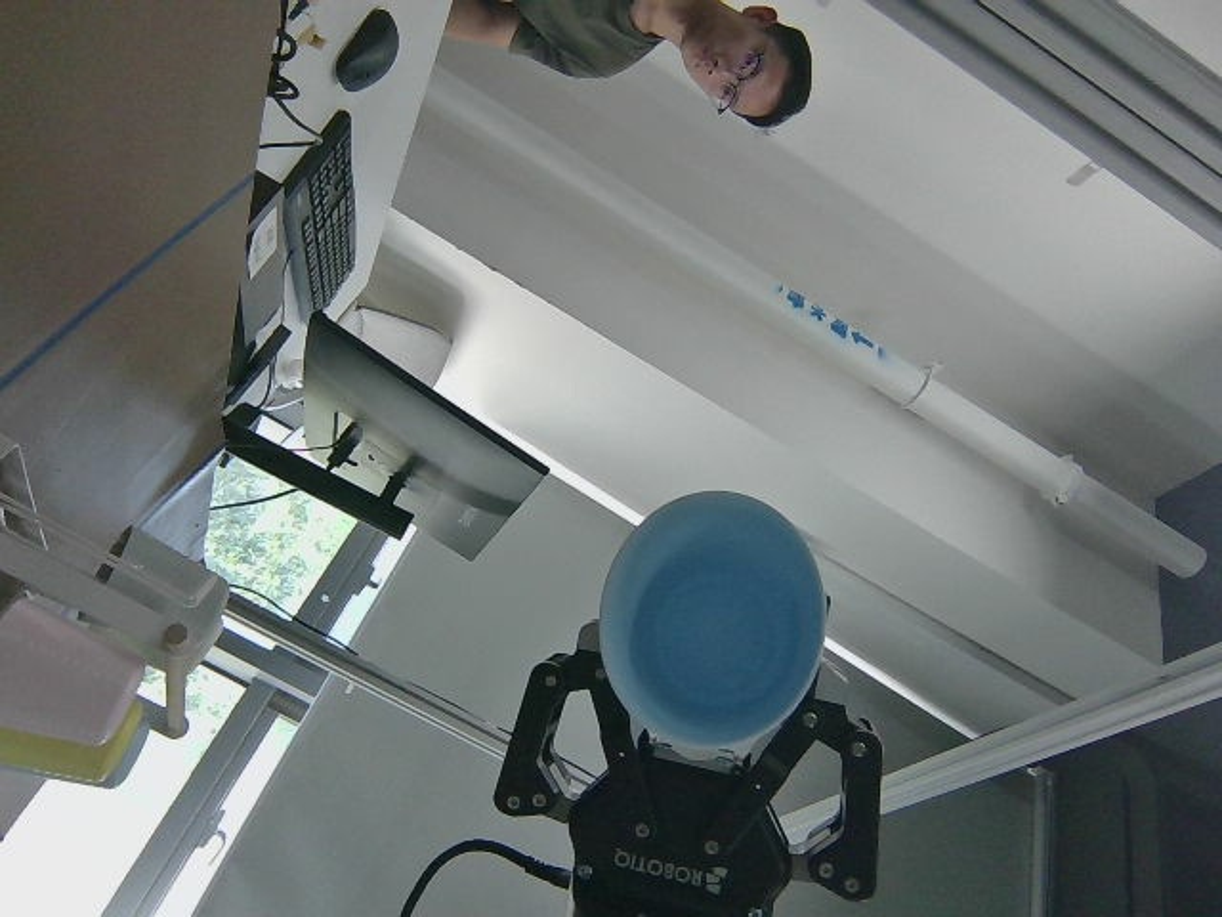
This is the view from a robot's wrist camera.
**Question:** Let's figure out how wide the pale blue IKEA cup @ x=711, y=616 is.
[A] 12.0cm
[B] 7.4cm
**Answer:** [B] 7.4cm

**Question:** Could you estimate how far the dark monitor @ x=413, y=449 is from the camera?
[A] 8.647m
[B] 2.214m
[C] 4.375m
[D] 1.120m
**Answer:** [D] 1.120m

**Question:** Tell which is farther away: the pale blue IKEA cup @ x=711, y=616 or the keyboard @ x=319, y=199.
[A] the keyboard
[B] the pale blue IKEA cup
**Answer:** [A] the keyboard

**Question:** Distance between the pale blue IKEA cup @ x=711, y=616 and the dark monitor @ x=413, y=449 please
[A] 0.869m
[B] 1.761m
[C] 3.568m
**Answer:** [A] 0.869m

